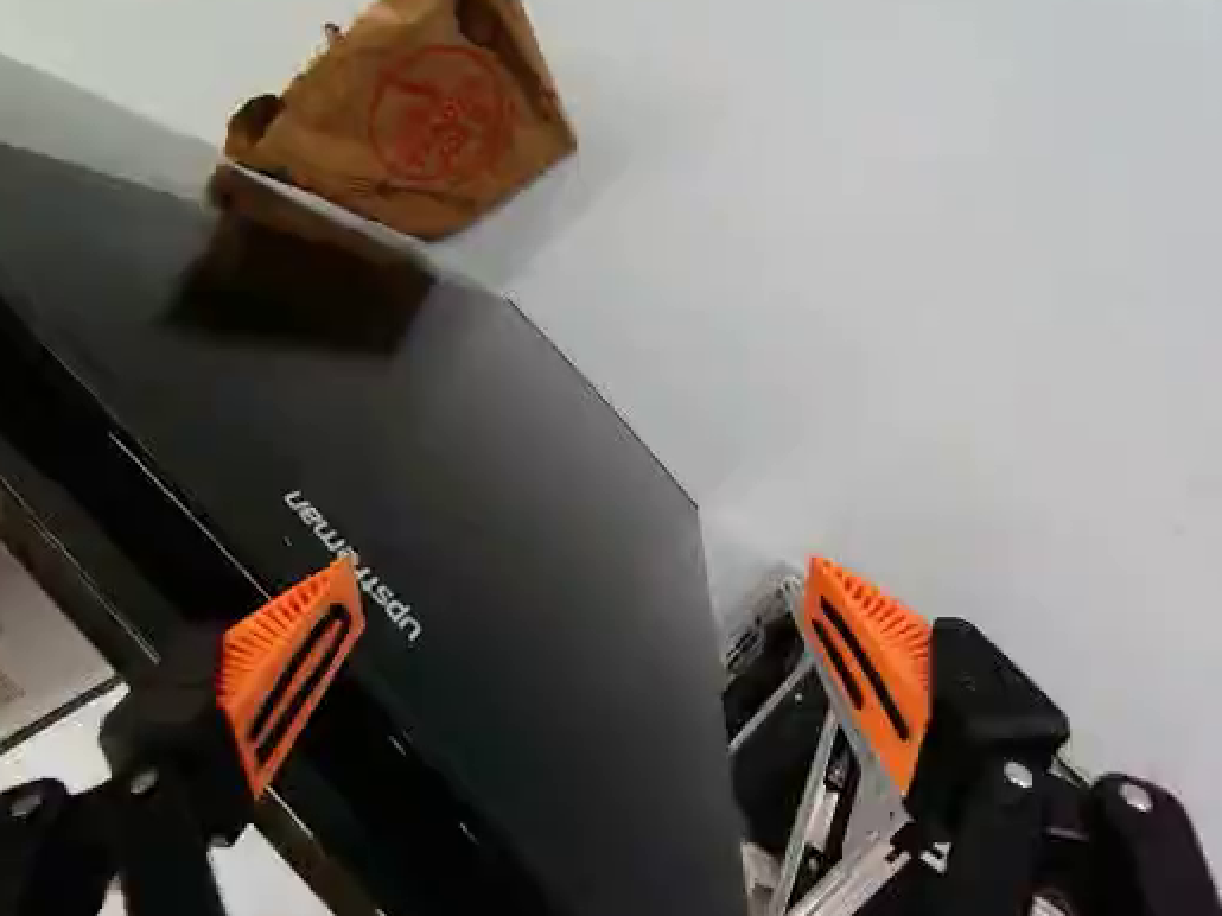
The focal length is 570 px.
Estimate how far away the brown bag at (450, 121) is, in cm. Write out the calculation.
Physical size ≈ 31.7 cm
Edges: (354, 25), (516, 188)
Size in pixels = √((516 - 354)² + (188 - 25)²) = 230 px
Depth = focal length · physical size / size in pixels = 570 · 31.7 / 230 = 78.6 cm
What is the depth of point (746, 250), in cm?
87.2
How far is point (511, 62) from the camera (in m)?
0.71
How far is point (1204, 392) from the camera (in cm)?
79.8
